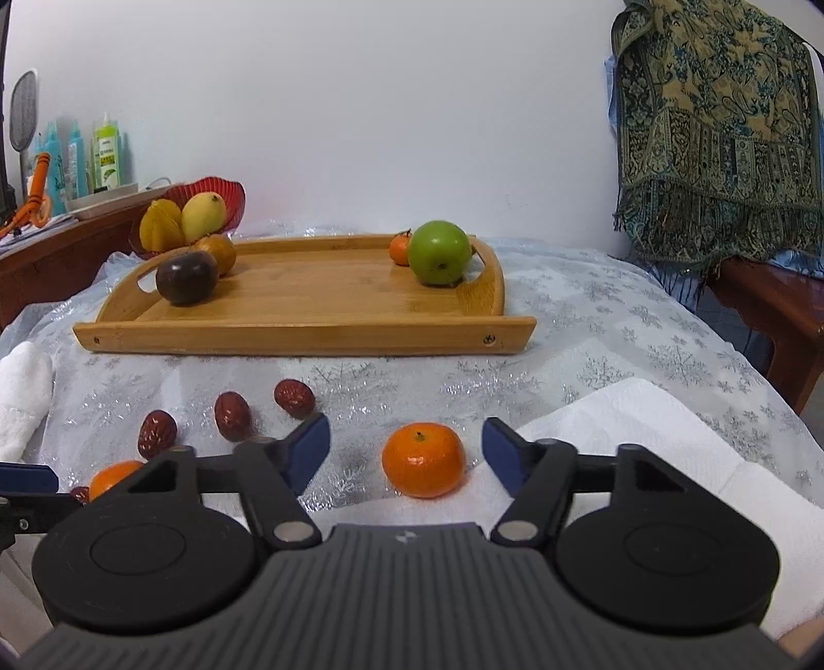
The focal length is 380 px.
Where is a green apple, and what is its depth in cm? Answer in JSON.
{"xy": [439, 245], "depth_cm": 31.8}
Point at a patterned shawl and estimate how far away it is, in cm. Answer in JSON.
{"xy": [696, 129], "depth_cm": 45.9}
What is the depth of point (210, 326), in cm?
24.0
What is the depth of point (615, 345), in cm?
26.9
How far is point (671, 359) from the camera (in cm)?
25.4
